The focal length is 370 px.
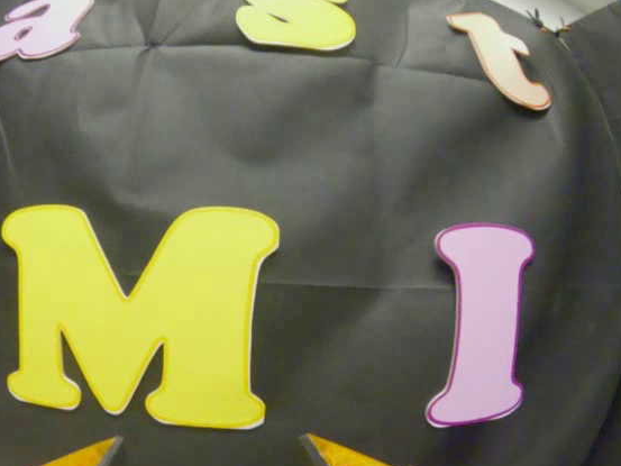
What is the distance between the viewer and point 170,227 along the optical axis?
0.386 meters

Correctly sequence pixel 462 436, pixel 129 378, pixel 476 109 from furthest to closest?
pixel 476 109, pixel 462 436, pixel 129 378

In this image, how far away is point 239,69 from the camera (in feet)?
1.523

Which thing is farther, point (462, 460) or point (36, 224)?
point (462, 460)

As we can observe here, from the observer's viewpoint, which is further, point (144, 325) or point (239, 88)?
point (239, 88)

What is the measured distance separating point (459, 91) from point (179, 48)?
0.444 meters

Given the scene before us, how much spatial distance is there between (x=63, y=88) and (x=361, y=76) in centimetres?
43.9

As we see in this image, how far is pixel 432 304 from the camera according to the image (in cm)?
42.7

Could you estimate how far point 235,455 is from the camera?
1.169 feet

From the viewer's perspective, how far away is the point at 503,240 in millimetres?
451

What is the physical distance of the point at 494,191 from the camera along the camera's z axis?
0.481 meters

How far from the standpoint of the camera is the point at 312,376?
15.39 inches

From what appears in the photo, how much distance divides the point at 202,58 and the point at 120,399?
1.777ft

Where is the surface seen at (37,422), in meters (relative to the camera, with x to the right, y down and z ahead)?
(-0.344, 0.276, 0.301)

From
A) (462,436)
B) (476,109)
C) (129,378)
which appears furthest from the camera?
(476,109)

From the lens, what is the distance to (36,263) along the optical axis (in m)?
0.340

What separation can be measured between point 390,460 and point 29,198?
2.029 feet

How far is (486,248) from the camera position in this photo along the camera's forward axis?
0.445 meters

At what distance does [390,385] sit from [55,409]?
43.2 cm

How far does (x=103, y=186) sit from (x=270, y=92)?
0.264 m

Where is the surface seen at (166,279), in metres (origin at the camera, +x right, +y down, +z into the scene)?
(-0.159, 0.057, 0.374)

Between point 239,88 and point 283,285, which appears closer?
point 283,285

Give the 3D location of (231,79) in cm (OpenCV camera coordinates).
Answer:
(-9.4, -25.1, 45.8)
